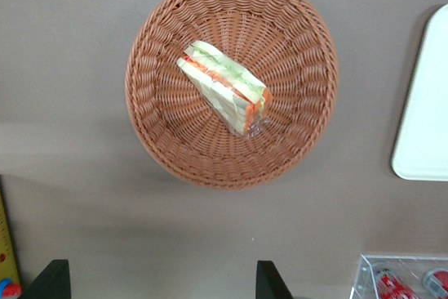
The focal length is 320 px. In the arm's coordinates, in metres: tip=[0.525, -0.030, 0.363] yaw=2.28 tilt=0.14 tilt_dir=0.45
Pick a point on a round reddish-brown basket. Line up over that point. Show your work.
Round reddish-brown basket: pixel (162, 143)
Spot straight below the gripper: (187, 131)
Error right in the image: about -0.037 m
Error up in the image: about -0.014 m
Image right, in the arm's axes = (cos(yaw), sin(yaw)) = (cos(2.28), sin(2.28)) = (-0.651, 0.759)
Image up, in the arm's axes = (-sin(yaw), cos(yaw)) = (-0.759, -0.651)
Move = error right * image right + error up * image up = -0.037 * (-0.651, 0.759) + (-0.014) * (-0.759, -0.651) = (0.035, -0.019) m
Target = tip + move = (0.525, -0.030) + (0.035, -0.019) = (0.560, -0.049) m
Distance to move = sqrt(0.035^2 + (-0.019)^2) = 0.040 m
Already lined up (within 0.02 m)? 0.040 >= 0.02, so no
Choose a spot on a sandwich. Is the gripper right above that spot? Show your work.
Sandwich: pixel (224, 86)
Spot straight below the gripper: (187, 131)
Error right in the image: about 0.048 m
Error up in the image: about 0.074 m
Image right, in the arm's axes = (cos(yaw), sin(yaw)) = (cos(2.28), sin(2.28)) = (-0.651, 0.759)
Image up, in the arm's axes = (-sin(yaw), cos(yaw)) = (-0.759, -0.651)
Move = error right * image right + error up * image up = 0.048 * (-0.651, 0.759) + 0.074 * (-0.759, -0.651) = (-0.087, -0.012) m
Target = tip + move = (0.525, -0.030) + (-0.087, -0.012) = (0.438, -0.042) m
Distance to move = sqrt((-0.087)^2 + (-0.012)^2) = 0.088 m
Lined up (within 0.02 m)? 0.088 >= 0.02, so no
